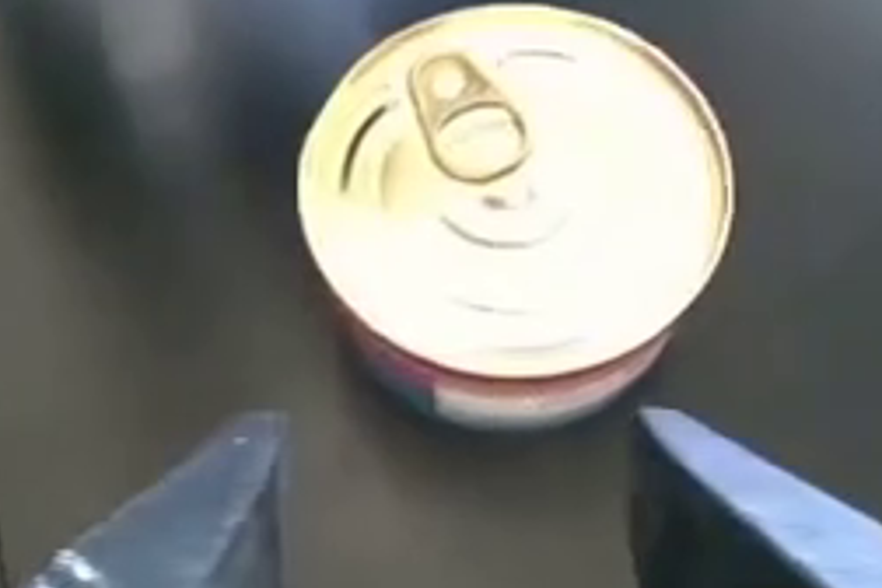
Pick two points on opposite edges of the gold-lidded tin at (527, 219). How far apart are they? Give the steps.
Physical size ≈ 8.5 cm
Endpoints: (337, 92), (677, 320)
Size in pixels = √((677 - 337)² + (320 - 92)²) = 409 px
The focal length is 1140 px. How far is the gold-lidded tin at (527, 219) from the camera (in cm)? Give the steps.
Distance = focal length · physical size / size in pixels = 1140 · 8.5 / 409 = 23.7 cm
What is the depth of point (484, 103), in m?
0.240
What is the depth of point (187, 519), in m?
0.080
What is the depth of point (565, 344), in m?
0.220
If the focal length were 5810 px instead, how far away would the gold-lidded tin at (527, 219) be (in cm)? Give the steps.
Distance = focal length · physical size / size in pixels = 5810 · 8.5 / 409 = 120.7 cm
